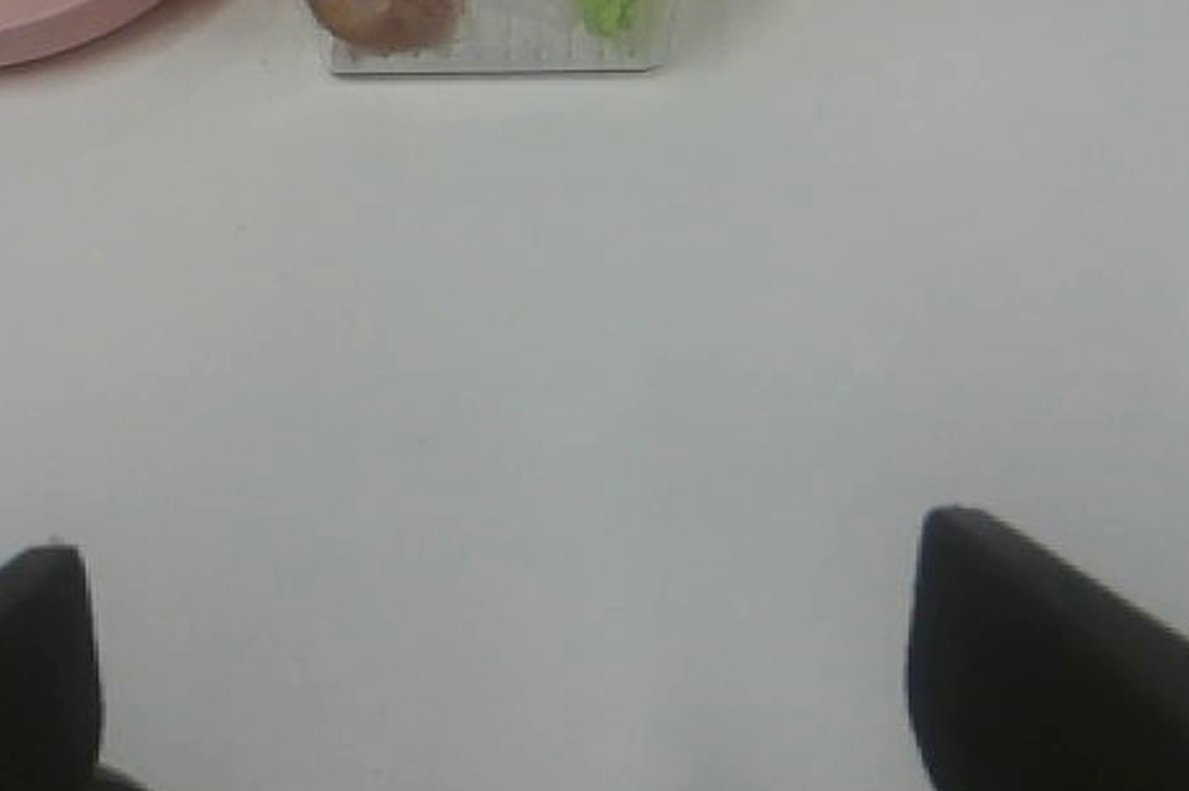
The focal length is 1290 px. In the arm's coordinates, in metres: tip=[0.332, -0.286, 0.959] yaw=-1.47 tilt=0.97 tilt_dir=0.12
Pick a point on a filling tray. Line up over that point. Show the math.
Filling tray: at (481, 32)
Where the gripper would land: below the picture
Gap right in the picture ≈ 0.002 m
Gap up in the picture ≈ 0.266 m
Picture right, in the arm's axes = (cos(yaw), sin(yaw)) = (cos(-1.47), sin(-1.47)) = (0.101, -0.995)
Picture up, in the arm's axes = (-sin(yaw), cos(yaw)) = (0.995, 0.101)
Move = gap right × picture right + gap up × picture up = 0.002 × (0.101, -0.995) + 0.266 × (0.995, 0.101) = (0.265, 0.025) m
Target = tip + move = (0.332, -0.286) + (0.265, 0.025) = (0.597, -0.261) m
Distance to move = √(0.265² + 0.025²) = 0.266 m
Lined up before moving (within 0.02 m)? 0.266 ≥ 0.02, so no
